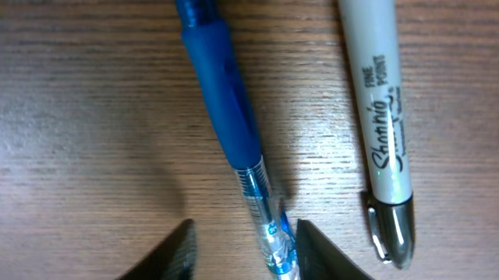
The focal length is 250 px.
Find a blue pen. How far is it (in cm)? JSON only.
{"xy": [205, 28], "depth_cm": 5.6}
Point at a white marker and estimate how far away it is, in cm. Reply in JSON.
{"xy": [368, 15], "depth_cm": 5.5}
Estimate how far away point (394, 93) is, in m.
0.064
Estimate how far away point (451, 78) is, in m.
0.074
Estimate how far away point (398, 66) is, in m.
0.062
